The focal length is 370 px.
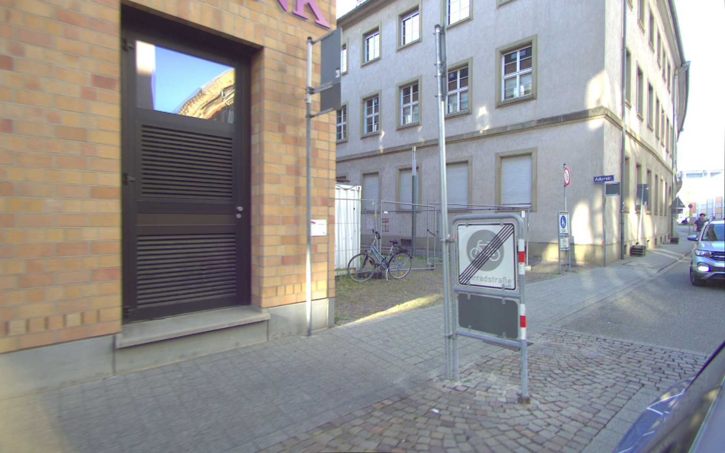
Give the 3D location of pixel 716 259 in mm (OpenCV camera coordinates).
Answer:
(8031, 815, 8394)

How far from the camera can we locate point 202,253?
4513 mm

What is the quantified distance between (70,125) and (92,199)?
0.66 m

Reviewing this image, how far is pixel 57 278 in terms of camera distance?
10.9 ft

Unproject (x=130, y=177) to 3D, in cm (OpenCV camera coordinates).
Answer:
(-243, -46, 400)

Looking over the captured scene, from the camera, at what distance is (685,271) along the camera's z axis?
36.2 ft

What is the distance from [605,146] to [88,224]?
14589 mm

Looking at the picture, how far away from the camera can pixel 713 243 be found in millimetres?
8672

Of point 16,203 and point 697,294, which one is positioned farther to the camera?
point 697,294

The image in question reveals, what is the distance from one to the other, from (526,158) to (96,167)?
48.5ft

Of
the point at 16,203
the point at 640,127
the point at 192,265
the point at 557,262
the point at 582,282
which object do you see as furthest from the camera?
the point at 640,127

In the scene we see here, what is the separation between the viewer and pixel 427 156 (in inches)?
720

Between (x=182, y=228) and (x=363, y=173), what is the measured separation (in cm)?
1772

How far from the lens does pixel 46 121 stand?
3278 mm

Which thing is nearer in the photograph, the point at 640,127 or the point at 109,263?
the point at 109,263

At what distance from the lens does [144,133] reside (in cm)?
405

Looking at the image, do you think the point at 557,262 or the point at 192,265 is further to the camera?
the point at 557,262

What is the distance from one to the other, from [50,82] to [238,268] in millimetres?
2597

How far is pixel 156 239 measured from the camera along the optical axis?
13.8ft

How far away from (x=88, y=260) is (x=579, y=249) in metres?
14.4

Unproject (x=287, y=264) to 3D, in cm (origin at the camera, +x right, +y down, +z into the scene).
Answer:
(-91, 53, 487)

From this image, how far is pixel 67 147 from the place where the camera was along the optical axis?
11.0 feet

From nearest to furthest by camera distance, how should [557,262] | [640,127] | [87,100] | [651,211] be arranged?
1. [87,100]
2. [557,262]
3. [640,127]
4. [651,211]
